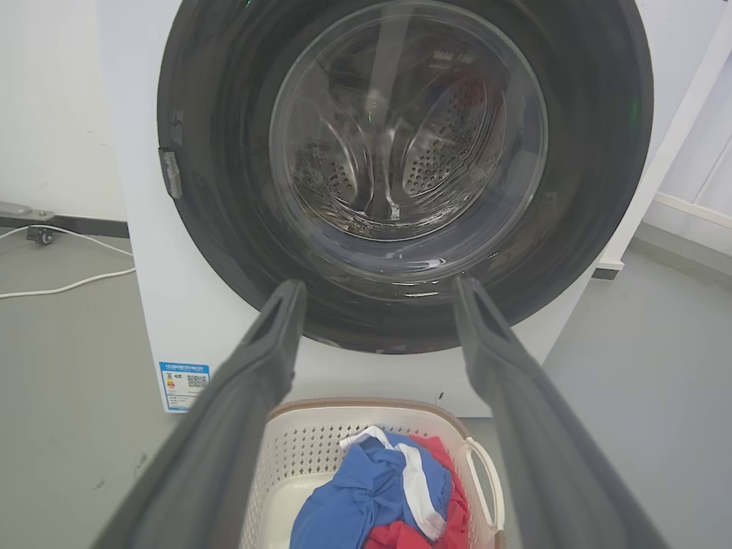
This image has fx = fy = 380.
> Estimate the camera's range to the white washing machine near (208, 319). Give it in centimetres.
51.8 centimetres, roughly.
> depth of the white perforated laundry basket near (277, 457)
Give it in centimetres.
54.1 centimetres or so.
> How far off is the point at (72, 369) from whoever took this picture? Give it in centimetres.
71.3 centimetres.
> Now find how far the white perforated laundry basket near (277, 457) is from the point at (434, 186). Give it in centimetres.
Around 43.4 centimetres, point to point.
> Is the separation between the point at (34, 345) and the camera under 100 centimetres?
Yep.
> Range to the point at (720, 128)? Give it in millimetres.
1294 millimetres from the camera.
